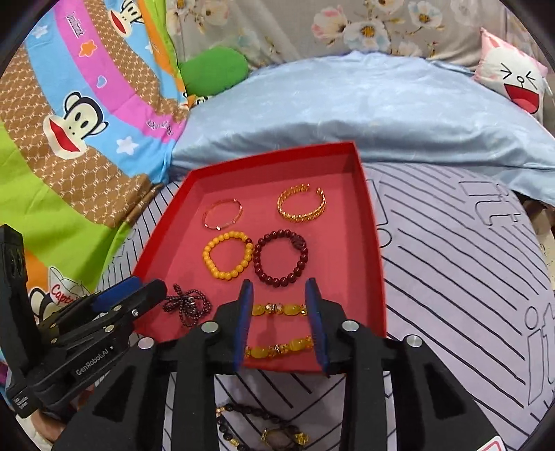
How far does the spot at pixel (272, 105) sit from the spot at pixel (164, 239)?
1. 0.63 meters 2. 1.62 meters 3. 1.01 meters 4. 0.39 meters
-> 4.
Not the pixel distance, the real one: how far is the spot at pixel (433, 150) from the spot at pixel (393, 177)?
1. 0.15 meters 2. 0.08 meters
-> 1.
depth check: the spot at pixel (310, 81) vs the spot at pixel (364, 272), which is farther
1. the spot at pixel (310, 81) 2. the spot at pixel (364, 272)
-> 1.
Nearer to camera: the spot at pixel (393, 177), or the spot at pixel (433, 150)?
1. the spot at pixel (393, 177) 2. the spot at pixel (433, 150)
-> 1.
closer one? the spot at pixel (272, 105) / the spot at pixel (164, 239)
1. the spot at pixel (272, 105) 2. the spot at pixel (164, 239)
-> 2.
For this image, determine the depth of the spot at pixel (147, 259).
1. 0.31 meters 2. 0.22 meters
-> 2.
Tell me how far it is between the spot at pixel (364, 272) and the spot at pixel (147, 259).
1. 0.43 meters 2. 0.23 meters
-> 2.
